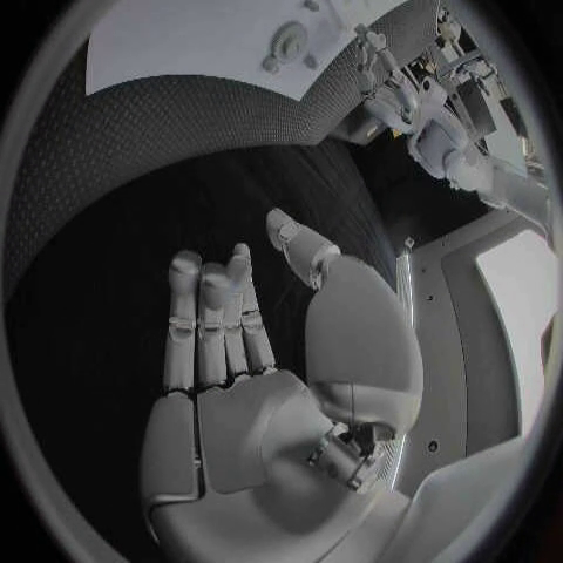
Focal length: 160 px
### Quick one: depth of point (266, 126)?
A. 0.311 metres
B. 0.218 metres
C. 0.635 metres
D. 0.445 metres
A. 0.311 metres

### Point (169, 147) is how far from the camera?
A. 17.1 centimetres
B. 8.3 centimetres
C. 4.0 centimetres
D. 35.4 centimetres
A. 17.1 centimetres

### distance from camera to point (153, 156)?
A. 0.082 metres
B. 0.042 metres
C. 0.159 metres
C. 0.159 metres

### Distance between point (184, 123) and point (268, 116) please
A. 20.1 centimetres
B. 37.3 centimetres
A. 20.1 centimetres

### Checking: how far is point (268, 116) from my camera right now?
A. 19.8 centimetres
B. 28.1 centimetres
B. 28.1 centimetres

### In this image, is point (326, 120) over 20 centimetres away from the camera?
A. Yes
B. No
A. Yes

